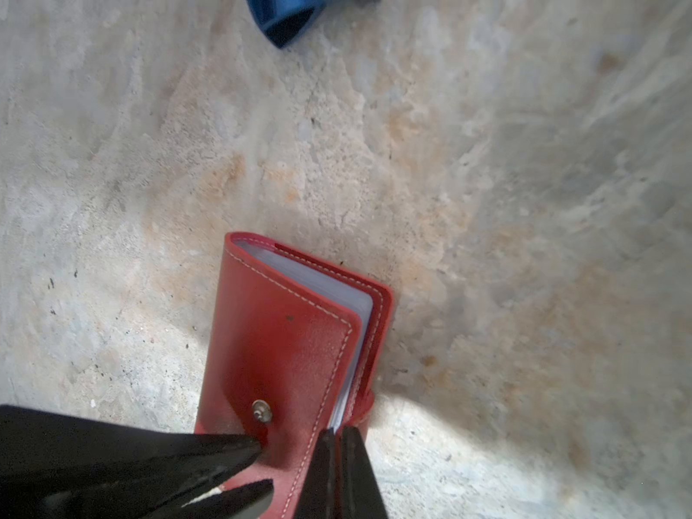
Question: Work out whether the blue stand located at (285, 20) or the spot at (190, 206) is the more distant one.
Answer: The spot at (190, 206)

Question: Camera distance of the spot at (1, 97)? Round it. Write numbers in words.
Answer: Twenty-five centimetres

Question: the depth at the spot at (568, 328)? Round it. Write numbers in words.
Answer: Nine centimetres

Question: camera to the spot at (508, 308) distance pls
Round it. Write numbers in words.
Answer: Nine centimetres

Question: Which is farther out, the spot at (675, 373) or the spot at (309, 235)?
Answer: The spot at (309, 235)

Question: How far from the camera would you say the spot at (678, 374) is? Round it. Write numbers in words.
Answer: Eight centimetres

